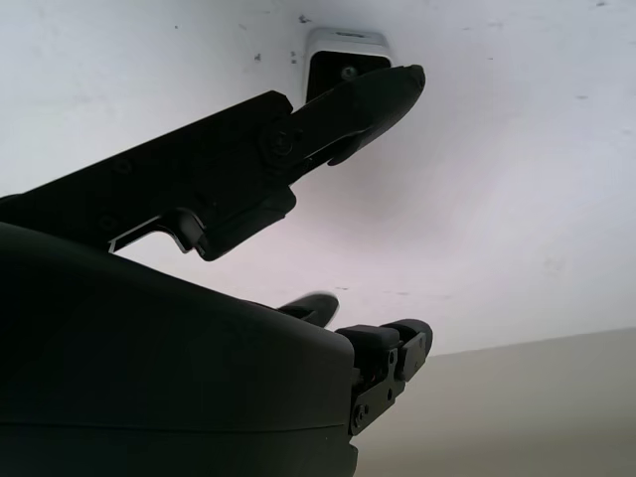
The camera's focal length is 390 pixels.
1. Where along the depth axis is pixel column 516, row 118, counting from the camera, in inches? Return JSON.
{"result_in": 9.6}
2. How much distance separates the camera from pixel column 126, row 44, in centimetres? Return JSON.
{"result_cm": 19.3}
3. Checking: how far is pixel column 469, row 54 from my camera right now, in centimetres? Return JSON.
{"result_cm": 20.8}
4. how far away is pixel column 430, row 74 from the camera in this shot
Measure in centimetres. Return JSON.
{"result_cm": 21.6}
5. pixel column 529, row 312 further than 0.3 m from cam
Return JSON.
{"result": true}
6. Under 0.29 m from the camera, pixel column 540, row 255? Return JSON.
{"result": false}
